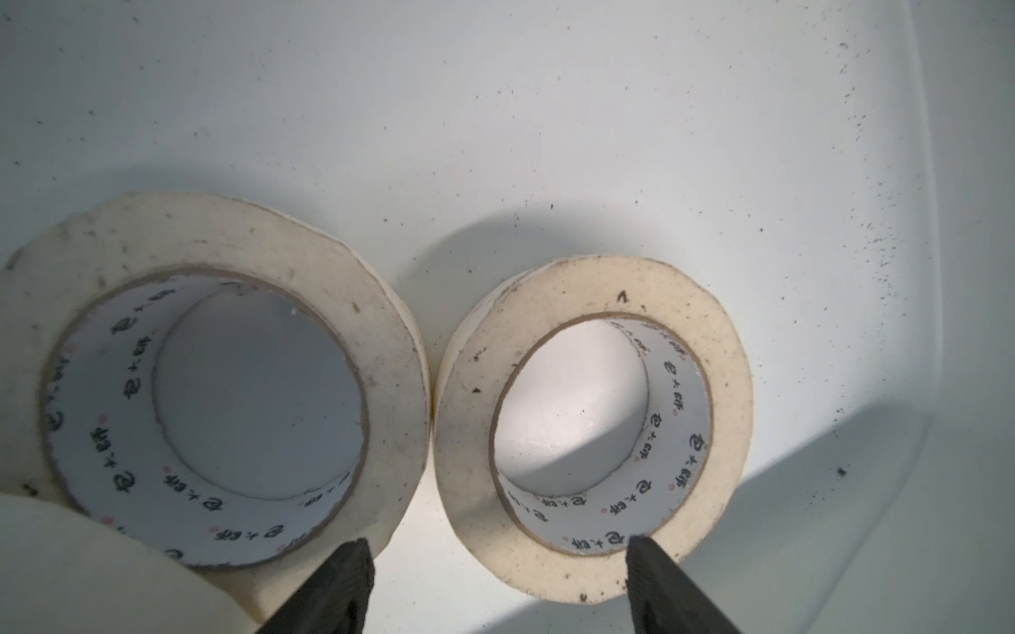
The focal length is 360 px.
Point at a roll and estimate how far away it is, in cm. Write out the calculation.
Position in the image: (551, 542)
Edge pixels: (589, 603), (597, 256)
Size in the image = √((597 − 589)² + (603 − 256)²) = 347 px
Real size ≈ 10.9 cm
Depth = focal length × real size ÷ size in the image = 360 × 10.9 ÷ 347 = 11.3 cm
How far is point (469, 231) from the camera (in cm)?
13.7
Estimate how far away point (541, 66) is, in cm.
13.4
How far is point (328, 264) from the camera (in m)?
0.093
